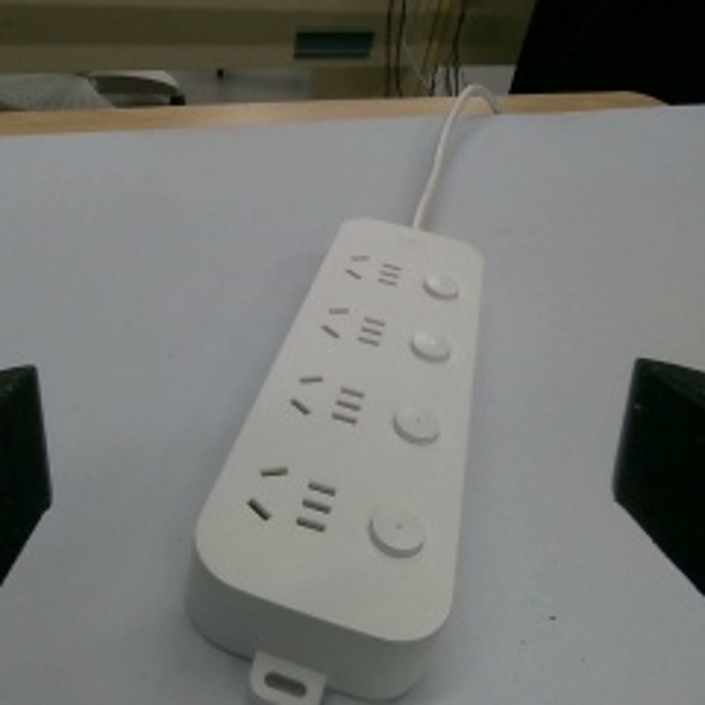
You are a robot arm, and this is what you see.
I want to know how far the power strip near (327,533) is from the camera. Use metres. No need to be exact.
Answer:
Roughly 0.17 metres from the viewpoint.
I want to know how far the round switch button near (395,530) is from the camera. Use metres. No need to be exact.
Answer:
Roughly 0.17 metres from the viewpoint.
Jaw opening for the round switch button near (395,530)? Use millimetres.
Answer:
Close to 14 millimetres.
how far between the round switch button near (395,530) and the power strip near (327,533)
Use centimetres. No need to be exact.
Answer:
Approximately 2 centimetres.
